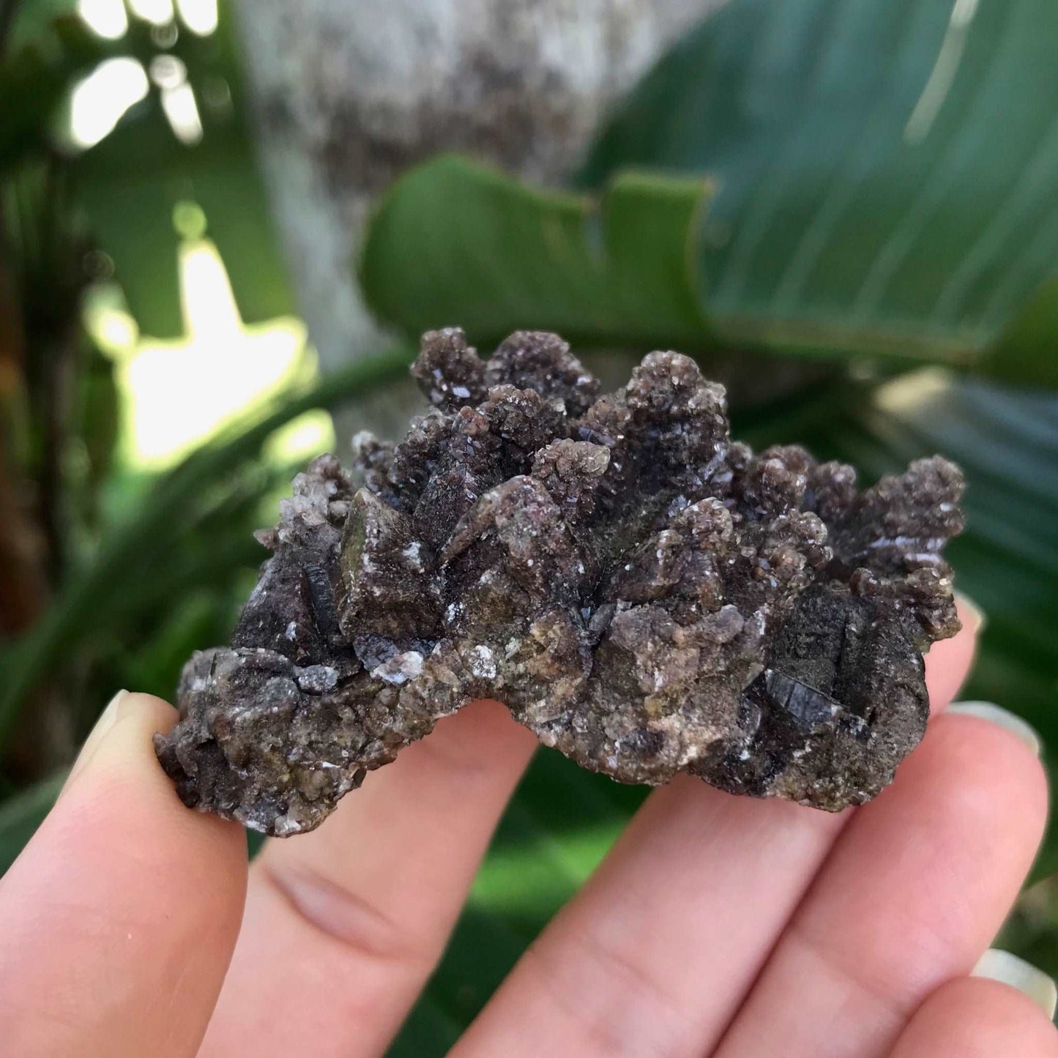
<question>How long is the mineral specimen at (575,596) at its longest point in cm? Roughly is fine.</question>
<answer>6</answer>
